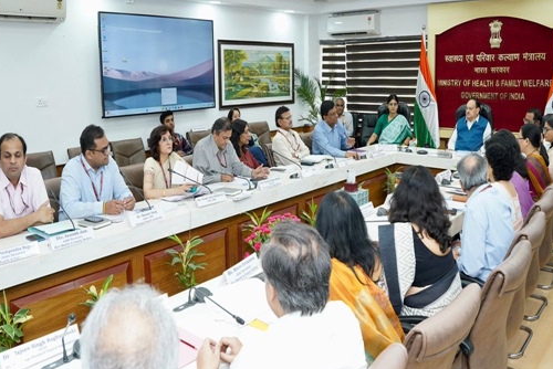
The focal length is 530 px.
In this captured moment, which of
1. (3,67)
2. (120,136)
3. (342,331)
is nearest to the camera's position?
(342,331)

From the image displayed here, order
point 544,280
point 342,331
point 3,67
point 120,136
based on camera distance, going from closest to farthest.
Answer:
point 342,331 < point 544,280 < point 3,67 < point 120,136

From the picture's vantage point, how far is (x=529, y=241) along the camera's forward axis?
2.23m

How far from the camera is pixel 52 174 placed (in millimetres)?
5012

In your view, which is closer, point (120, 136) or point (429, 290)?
point (429, 290)

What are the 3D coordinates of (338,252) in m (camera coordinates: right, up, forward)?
(0.22, -0.24, 1.87)

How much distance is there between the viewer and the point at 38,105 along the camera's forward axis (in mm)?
5190

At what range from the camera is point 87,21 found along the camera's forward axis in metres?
5.50

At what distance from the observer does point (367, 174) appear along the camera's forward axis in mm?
4876

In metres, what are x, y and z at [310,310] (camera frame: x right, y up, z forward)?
(0.09, -0.33, 1.39)

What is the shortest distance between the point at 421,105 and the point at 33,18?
4682 mm

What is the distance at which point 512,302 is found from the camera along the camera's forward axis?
2256mm

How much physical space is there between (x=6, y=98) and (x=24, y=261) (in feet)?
10.4

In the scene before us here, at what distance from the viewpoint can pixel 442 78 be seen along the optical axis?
7.07 metres

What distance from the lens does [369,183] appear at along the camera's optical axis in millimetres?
4929

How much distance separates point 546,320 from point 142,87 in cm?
456

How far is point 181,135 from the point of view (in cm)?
647

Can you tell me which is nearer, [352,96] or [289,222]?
[289,222]

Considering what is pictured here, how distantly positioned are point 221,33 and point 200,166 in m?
3.30

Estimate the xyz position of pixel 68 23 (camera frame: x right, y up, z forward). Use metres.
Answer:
(-2.07, 1.60, 5.33)

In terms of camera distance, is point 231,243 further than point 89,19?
No

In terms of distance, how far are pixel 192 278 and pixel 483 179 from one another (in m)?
1.72

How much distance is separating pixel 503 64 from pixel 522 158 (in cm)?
343
